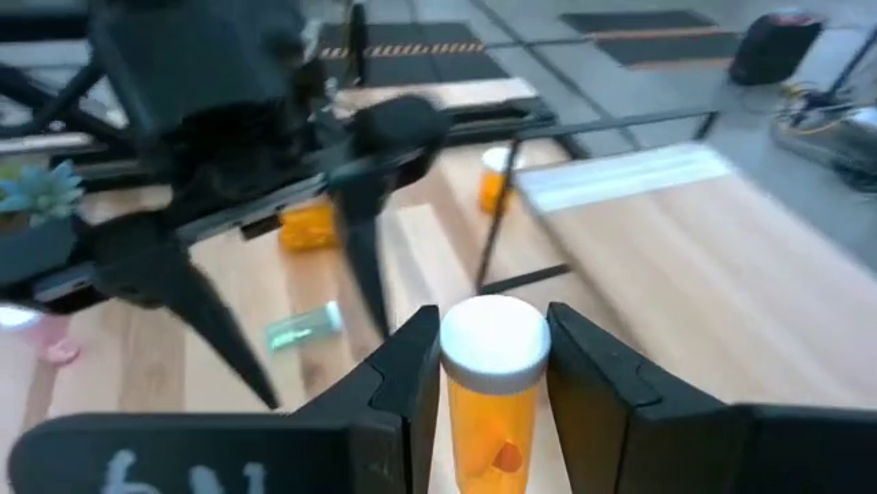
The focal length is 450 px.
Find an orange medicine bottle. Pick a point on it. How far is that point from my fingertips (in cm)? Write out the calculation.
Where the fingertips would meet: pixel (487, 326), depth ≈ 10.9 cm
Orange medicine bottle: pixel (495, 336), depth ≈ 9.4 cm
Forward = object depth - fingertip depth = 9.4 - 10.9 = -1.5 cm
Right of the fingertips ≈ 0.0 cm
Down from the fingertips ≈ 0.0 cm
Straight-line distance = √(forward² + right² + down²) = √((-1.5)² + 0.0² + 0.0²) = 1.5 cm
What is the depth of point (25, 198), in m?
0.351
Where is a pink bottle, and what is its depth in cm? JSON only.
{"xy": [41, 328], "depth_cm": 32.7}
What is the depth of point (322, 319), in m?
0.386
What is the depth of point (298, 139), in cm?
18.4
